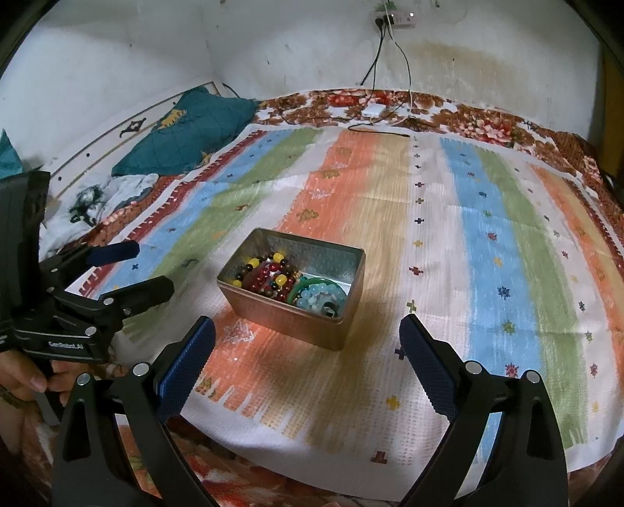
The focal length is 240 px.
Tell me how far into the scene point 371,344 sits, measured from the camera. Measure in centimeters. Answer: The depth is 23.3 centimeters.
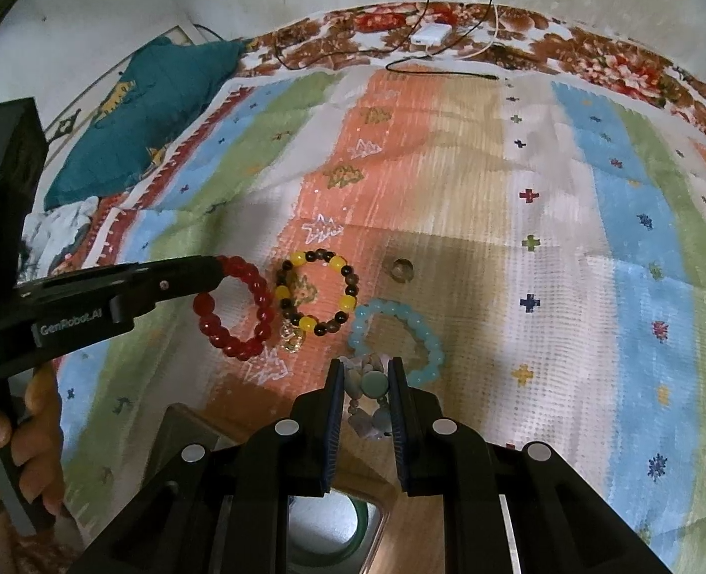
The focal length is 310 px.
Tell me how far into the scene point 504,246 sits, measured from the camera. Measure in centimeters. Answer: The depth is 23.6 centimeters.
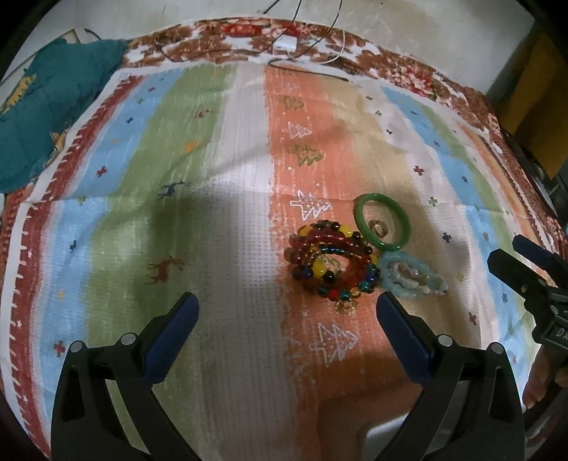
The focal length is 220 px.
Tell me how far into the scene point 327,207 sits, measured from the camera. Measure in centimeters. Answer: The depth is 22.8 centimeters.
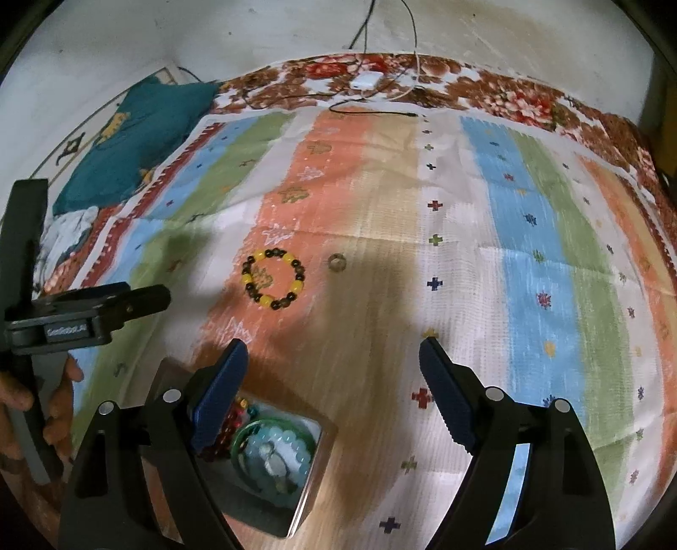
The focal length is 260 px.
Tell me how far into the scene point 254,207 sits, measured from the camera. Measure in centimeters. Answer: The depth is 33.9 centimeters.
